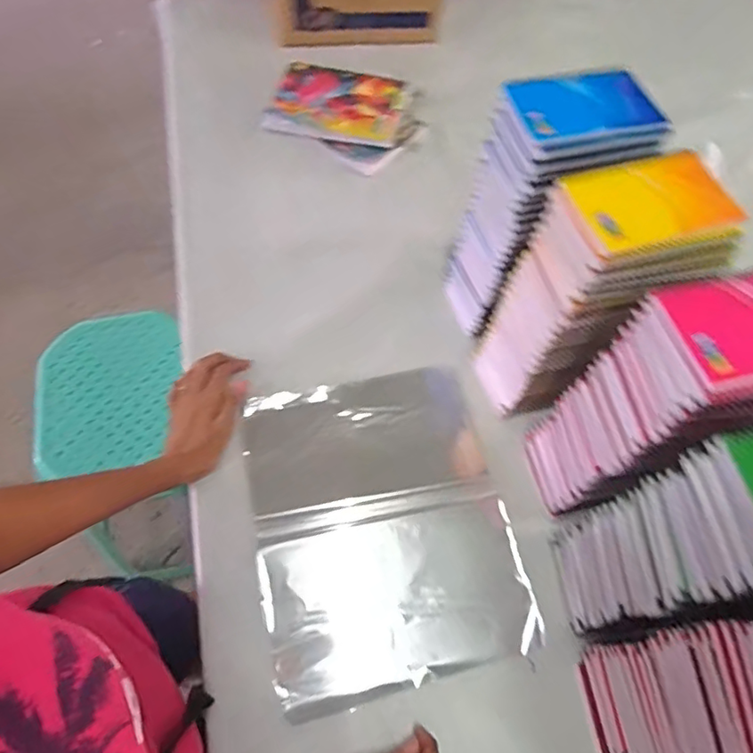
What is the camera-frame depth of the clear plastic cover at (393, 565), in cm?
59.3
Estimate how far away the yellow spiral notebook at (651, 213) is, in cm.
45.0
